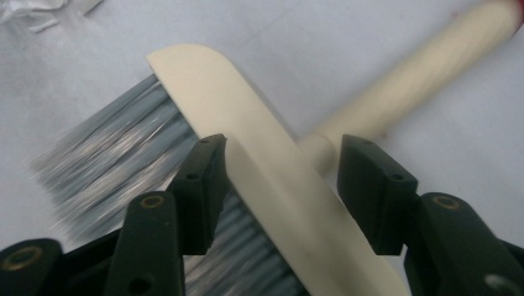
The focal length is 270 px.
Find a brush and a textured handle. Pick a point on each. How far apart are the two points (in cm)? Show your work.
Brush: pixel (115, 160), depth ≈ 13.0 cm
Textured handle: pixel (490, 24), depth ≈ 13.2 cm
Difference in the image plane ≈ 19.6 cm
Depth difference = 13.2 − 13.0 = 0.2 cm
Distance = √(difference in the image plane² + depth difference²) = √(19.6² + 0.2²) = 19.6 cm
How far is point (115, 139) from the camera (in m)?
0.131
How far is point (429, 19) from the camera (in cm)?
14.7
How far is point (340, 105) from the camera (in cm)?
13.7
